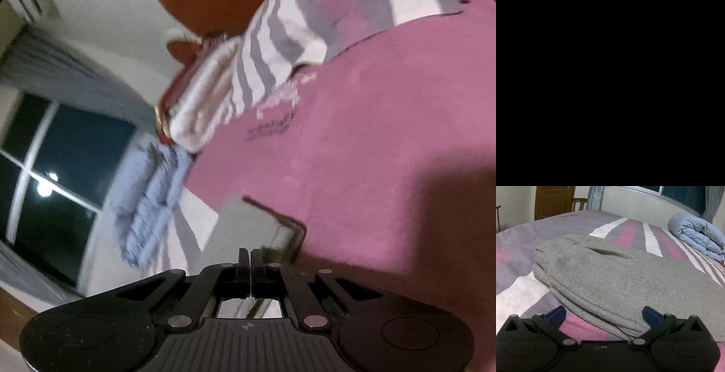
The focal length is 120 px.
Query: Check whether the bed at <511, 261> lies at a greater depth than the wooden door at <554, 194>.
Result: No
Query: How far apart are the bed at <511, 261> and the folded blue quilt at <699, 235> in real space, point to point?
Result: 108.7 cm
Query: Are the camera and the point at <613, 217> separated by more than 62 cm?
Result: Yes
Query: Work out whether the folded blue quilt at <699, 235> or the point at <580, 264> is the more distant one.
Result: The folded blue quilt at <699, 235>
Query: Roughly how far is the wooden door at <554, 194> from the point at <613, 217> in the actual scene?
Result: 136.3 cm
